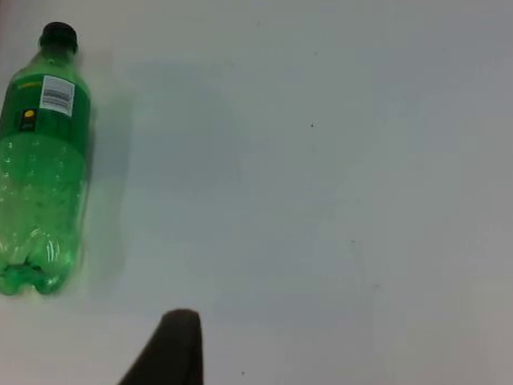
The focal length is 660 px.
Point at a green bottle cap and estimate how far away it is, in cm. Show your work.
Location: (60, 33)
Opposite edges: (43, 32), (76, 39)
Apparent size = sqrt((76 - 43)^2 + (39 - 32)^2) = 34 px
Real size: about 2.7 cm
Distance from the camera = focal length * real size / apparent size = 660 * 2.7 / 34 = 52.4 cm
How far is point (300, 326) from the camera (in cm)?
42.2
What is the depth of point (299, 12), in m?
0.625
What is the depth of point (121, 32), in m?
0.617
